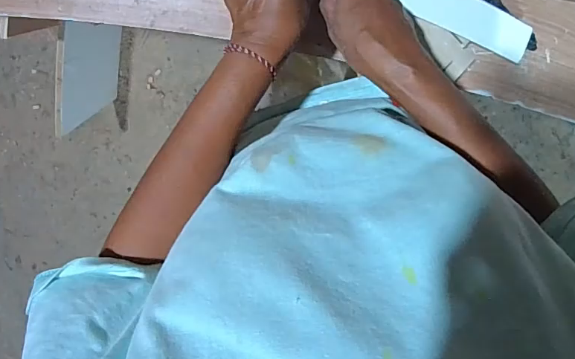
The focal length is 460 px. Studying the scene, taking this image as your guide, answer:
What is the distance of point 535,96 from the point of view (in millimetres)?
481

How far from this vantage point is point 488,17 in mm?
419

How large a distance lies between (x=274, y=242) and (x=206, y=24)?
296 mm

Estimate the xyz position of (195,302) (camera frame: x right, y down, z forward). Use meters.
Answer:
(-0.045, 0.060, 0.215)

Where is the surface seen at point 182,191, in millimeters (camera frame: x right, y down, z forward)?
(-73, 8, 315)

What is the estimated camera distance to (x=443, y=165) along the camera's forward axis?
27.2 cm

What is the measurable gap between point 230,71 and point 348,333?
8.50 inches

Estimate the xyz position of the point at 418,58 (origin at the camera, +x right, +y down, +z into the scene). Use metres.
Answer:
(0.098, -0.091, 0.325)

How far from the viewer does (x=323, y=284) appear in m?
0.223

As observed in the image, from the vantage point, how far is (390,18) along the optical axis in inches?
13.11

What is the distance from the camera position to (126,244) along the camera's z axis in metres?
0.304

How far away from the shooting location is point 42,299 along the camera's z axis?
0.871 feet

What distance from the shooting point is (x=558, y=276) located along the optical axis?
0.209 metres

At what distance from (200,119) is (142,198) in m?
0.071

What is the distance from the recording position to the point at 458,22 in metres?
0.424
